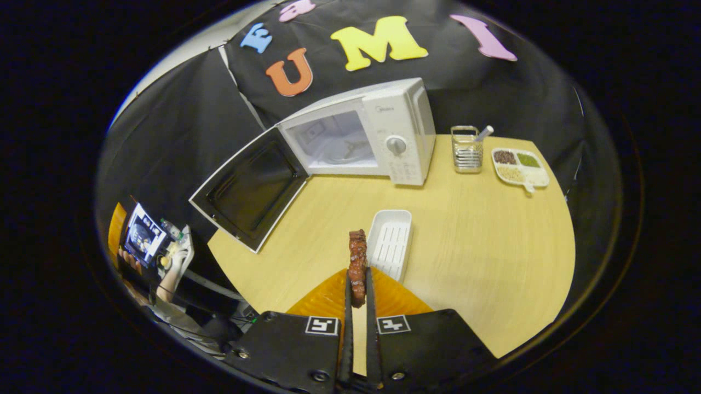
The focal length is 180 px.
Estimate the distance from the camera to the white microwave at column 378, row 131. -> 31.8 cm
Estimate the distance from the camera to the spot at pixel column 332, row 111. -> 35.9 cm
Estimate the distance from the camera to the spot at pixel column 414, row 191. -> 40.1 cm
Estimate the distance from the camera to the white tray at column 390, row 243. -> 31.0 cm
